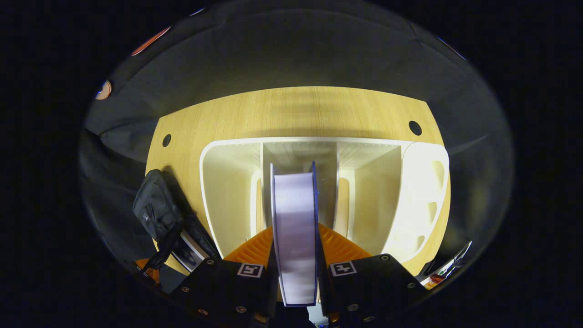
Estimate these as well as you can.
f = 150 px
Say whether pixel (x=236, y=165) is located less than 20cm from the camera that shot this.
nope
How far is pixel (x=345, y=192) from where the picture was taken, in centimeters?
approximately 31.3cm
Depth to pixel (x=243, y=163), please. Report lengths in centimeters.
approximately 25.9cm
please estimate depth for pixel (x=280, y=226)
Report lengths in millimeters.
approximately 118mm
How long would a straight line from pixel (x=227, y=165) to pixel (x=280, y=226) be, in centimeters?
approximately 15.2cm
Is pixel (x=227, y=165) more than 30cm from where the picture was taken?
nope
